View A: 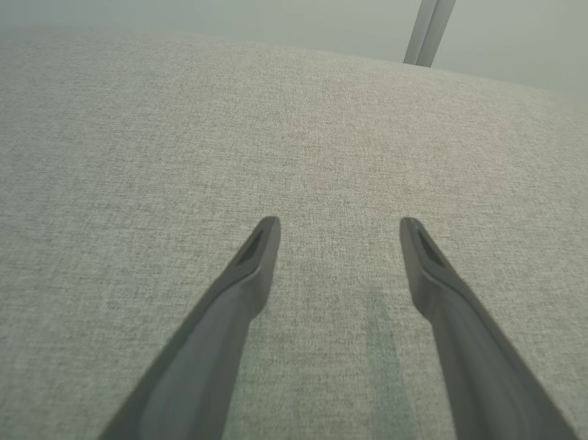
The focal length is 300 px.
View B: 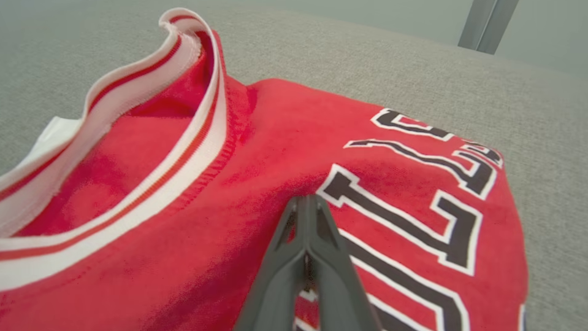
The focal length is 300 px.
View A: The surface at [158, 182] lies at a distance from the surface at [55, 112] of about 10.0 centimetres.
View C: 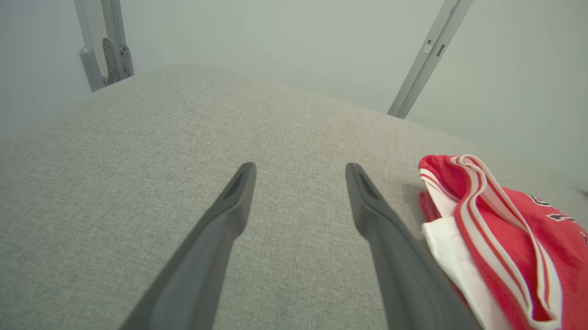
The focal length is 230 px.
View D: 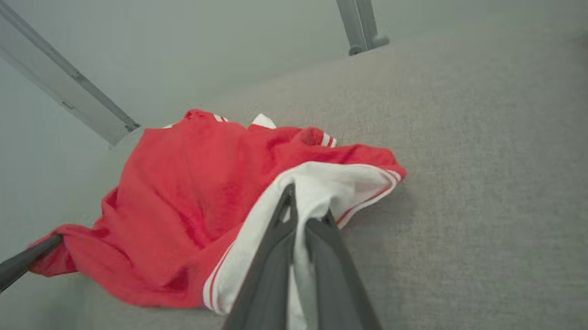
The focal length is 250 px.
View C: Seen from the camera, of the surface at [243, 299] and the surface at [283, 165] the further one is the surface at [283, 165].
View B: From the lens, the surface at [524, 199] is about 15.9 centimetres away.
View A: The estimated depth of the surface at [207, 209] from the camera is 14.9 centimetres.
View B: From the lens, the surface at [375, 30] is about 34.7 centimetres away.
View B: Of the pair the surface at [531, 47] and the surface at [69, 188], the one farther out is the surface at [531, 47].
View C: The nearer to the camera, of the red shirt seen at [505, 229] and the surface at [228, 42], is the red shirt seen at [505, 229].
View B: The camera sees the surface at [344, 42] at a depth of 30.9 centimetres.
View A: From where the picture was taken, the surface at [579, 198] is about 17.1 centimetres away.
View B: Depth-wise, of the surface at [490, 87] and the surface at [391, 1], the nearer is the surface at [490, 87].
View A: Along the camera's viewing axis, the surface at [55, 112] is 19.6 centimetres out.
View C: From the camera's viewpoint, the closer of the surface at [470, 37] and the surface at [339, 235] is the surface at [339, 235].
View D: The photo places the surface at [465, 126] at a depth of 19.6 centimetres.
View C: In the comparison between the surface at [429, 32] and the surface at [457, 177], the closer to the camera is the surface at [457, 177].
